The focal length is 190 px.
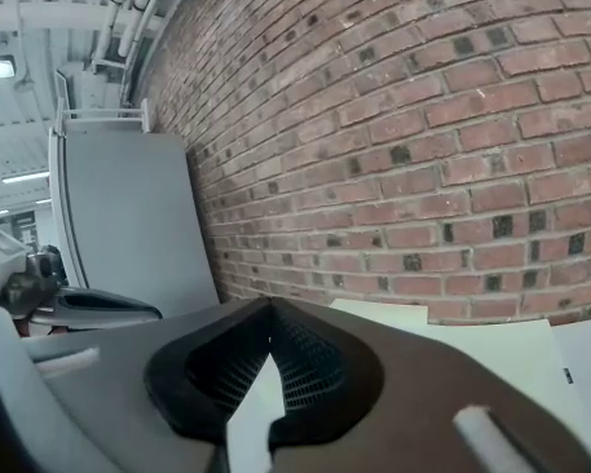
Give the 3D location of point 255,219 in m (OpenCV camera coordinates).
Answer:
(-0.142, -0.061, 0.681)

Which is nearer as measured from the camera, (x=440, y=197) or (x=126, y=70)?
(x=440, y=197)

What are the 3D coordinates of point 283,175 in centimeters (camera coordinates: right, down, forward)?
(-3.3, -18.1, 55.5)

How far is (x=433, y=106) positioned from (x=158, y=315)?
529 mm

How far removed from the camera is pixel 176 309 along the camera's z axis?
718mm

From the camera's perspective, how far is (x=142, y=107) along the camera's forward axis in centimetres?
93.8

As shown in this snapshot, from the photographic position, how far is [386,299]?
0.482 meters

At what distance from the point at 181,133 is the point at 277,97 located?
69.5cm

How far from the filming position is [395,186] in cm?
39.4

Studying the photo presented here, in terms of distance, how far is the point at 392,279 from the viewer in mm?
459

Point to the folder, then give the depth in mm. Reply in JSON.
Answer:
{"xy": [387, 314], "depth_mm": 478}

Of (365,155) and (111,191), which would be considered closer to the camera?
(365,155)

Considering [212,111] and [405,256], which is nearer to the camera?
[405,256]

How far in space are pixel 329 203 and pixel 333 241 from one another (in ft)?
0.332

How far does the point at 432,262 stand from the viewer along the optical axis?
39.4cm

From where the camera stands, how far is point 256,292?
31.74 inches

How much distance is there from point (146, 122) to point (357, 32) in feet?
4.548

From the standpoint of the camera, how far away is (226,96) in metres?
0.592
